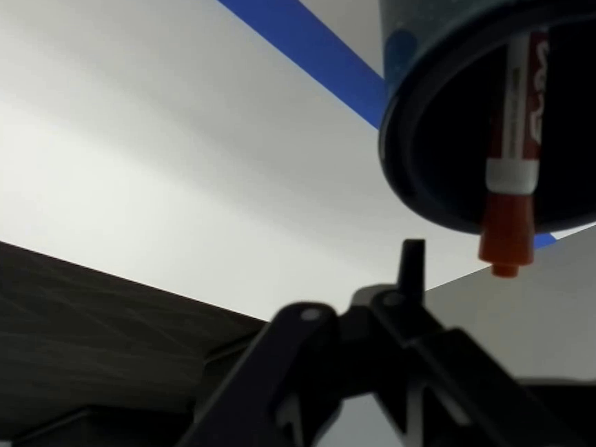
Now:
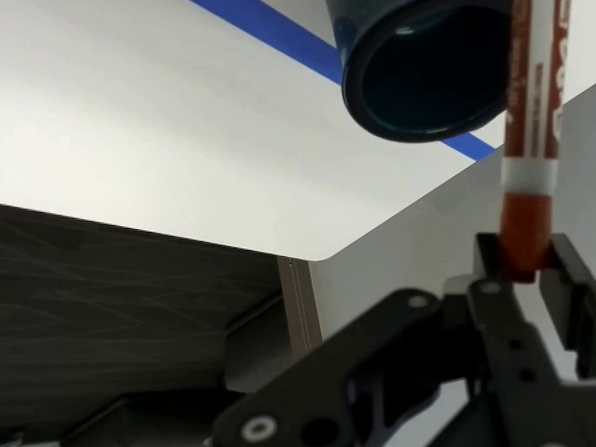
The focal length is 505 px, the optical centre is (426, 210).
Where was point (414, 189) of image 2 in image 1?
[443, 270]
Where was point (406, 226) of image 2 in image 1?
hidden
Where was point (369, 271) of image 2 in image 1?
hidden
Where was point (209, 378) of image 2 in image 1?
[179, 404]
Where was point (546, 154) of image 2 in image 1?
moved
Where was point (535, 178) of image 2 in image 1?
moved
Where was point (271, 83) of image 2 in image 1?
[280, 109]
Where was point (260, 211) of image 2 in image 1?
[244, 267]
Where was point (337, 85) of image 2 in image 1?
[375, 130]
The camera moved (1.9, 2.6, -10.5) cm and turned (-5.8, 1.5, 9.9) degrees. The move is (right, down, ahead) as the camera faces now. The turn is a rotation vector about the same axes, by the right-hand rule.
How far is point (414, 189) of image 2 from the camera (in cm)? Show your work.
Same point in image 1: (443, 270)
Lens distortion: small
Without the rotation = (443, 270) rotated by (5.8, -1.5, -9.9) degrees = (435, 216)
Shift in y = 216 − 189 = 27 px
Pixels from centre = 216 − 210 = 6 px
Depth = (focal length × move down − pixels from centre × move ahead) ÷ shift = (505 × 2.6 − 6 × (-10.5)) ÷ 27 = (1313 − (-63)) ÷ 27 = 1376 ÷ 27 = 51.0 cm
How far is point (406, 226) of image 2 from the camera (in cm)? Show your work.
Same point in image 1: hidden, so can't triangulate
Depth by eye ≈ 147.5 cm
